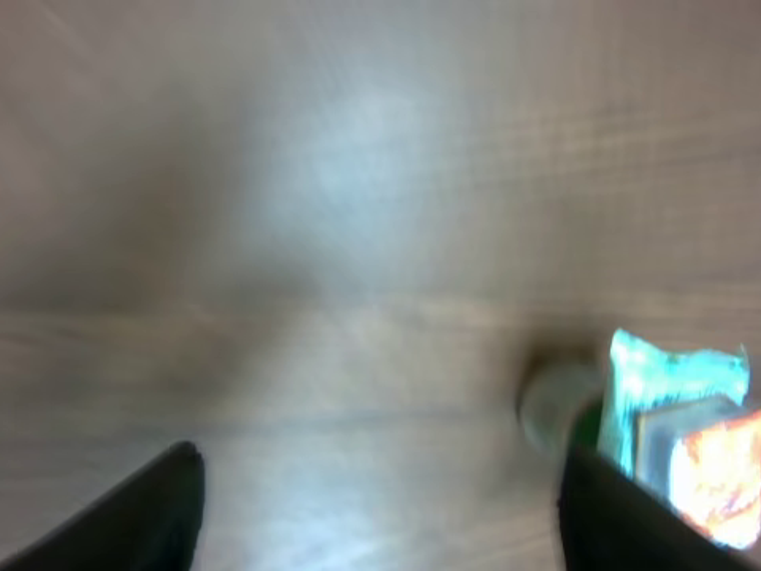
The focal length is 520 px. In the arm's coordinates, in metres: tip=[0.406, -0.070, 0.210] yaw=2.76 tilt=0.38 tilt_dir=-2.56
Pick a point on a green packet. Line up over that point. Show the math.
Green packet: pixel (660, 379)
Where the gripper would land: (290, 292)
Offset right in the picture ≈ 0.165 m
Offset up in the picture ≈ -0.030 m
Picture right, in the arm's axes = (cos(yaw), sin(yaw)) = (cos(2.76), sin(2.76)) = (-0.928, 0.372)
Picture up, in the arm's axes = (-sin(yaw), cos(yaw)) = (-0.372, -0.928)
Move = offset right × picture right + offset up × picture up = 0.165 × (-0.928, 0.372) + (-0.030) × (-0.372, -0.928) = (-0.142, 0.089) m
New position = tip + move = (0.406, -0.070) + (-0.142, 0.089) = (0.264, 0.019) m
Length of the move = √((-0.142)² + 0.089²) = 0.168 m
Lined up before the move (within 0.02 m)? 0.168 ≥ 0.02, so no
